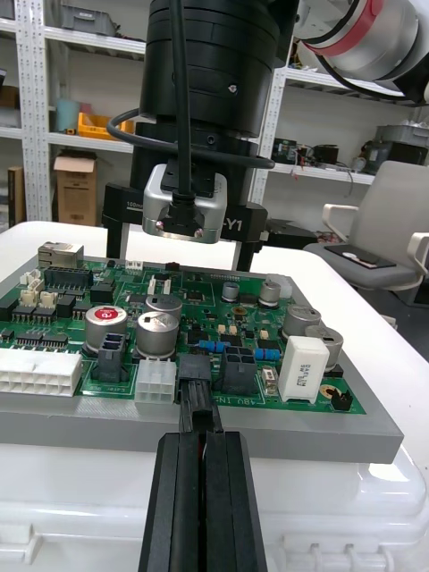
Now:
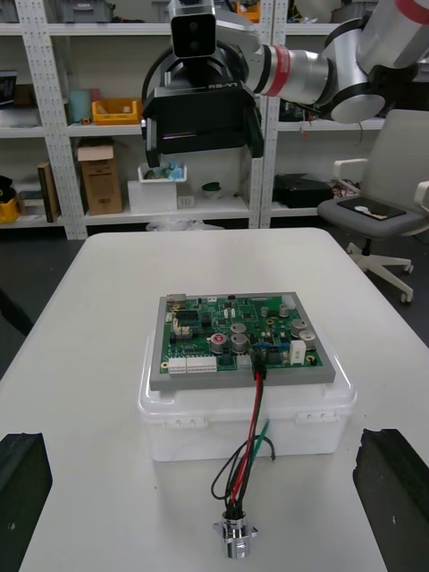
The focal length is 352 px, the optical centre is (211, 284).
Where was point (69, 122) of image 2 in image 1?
[51, 130]
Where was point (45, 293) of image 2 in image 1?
out of view
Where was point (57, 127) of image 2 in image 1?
[37, 131]
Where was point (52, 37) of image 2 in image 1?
[47, 41]
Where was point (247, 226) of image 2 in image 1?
hidden
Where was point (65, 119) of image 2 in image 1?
[48, 124]
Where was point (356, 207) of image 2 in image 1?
[344, 253]
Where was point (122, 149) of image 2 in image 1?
[106, 167]
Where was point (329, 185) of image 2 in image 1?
[314, 234]
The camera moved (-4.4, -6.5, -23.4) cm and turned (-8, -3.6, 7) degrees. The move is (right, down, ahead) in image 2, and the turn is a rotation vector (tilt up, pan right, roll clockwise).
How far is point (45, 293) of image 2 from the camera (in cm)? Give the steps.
Same point in image 1: out of view, so can't triangulate
Estimated depth ≈ 200.8 cm
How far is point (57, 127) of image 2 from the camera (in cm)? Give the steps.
Same point in image 1: (37, 131)
Lens distortion: small
Without the rotation = (37, 131) rotated by (8, 3.6, -7) degrees = (32, 97)
Shift in y = 97 − 127 = -30 px
Pixels from centre = 97 − 284 = -187 px
Depth = (focal length × move down − pixels from centre × move ahead) / shift = (352 × (-6.5) − (-187) × (-23.4)) / (-30) = (-2288 − 4375.8) / (-30) = -6663.8 / (-30) = 222.1 cm
